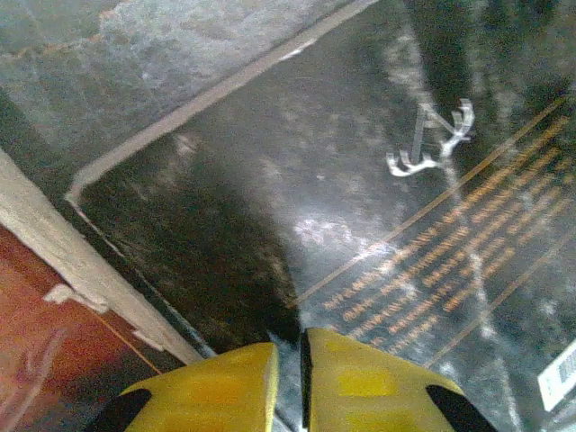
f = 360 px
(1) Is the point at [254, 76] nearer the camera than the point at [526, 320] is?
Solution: Yes.
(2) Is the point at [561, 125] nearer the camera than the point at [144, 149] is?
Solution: No.
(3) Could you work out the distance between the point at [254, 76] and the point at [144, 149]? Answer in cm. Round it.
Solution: Estimated: 3 centimetres.
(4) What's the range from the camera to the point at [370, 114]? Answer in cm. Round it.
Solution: Depth: 9 centimetres.
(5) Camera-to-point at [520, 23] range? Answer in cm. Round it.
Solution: Its depth is about 9 centimetres.
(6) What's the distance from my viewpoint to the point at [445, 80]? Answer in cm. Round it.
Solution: Roughly 9 centimetres from the viewpoint.
